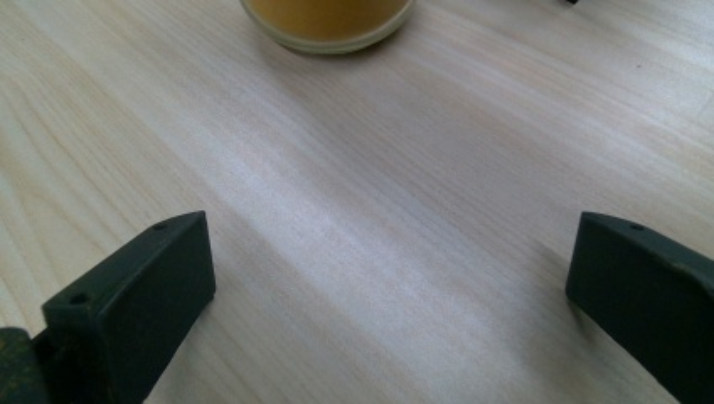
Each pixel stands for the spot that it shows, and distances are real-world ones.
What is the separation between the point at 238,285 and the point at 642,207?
0.09 m

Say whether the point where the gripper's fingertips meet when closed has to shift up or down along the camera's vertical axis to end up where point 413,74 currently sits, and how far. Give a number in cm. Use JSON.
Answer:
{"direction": "up", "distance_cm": 4.3}

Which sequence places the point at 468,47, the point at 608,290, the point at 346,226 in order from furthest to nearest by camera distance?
1. the point at 468,47
2. the point at 346,226
3. the point at 608,290

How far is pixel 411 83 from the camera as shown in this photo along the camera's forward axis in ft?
0.34

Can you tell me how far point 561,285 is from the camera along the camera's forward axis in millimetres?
77

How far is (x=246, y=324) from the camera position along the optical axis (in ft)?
0.24

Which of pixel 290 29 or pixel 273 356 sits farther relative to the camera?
pixel 290 29

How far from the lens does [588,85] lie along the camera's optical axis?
10.3 centimetres

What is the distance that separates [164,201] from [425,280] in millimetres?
63

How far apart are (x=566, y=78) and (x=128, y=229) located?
0.12m

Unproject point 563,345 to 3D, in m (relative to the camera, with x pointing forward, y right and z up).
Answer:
(0.072, 0.041, -0.029)

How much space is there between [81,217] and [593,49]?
0.479 ft

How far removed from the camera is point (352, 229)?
0.08 m

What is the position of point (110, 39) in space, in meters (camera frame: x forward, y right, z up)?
(0.112, -0.076, 0.050)

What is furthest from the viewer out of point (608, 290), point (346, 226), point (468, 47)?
point (468, 47)

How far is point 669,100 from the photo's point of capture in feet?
0.33

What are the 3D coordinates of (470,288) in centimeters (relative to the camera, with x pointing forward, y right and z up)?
(7.7, 2.4, -1.8)

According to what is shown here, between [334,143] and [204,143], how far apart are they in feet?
0.11

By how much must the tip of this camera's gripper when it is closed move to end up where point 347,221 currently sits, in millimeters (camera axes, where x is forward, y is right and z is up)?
(-28, -11, 2)

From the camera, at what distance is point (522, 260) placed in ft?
0.26

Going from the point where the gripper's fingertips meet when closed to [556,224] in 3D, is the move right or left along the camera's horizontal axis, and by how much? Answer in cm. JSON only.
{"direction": "right", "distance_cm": 3.7}

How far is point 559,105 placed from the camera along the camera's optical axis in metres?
0.10

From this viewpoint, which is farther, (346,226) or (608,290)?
(346,226)

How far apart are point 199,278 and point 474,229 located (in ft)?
0.19

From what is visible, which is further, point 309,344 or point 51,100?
point 51,100

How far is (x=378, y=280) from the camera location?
0.08 m

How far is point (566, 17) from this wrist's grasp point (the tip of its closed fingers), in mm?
87
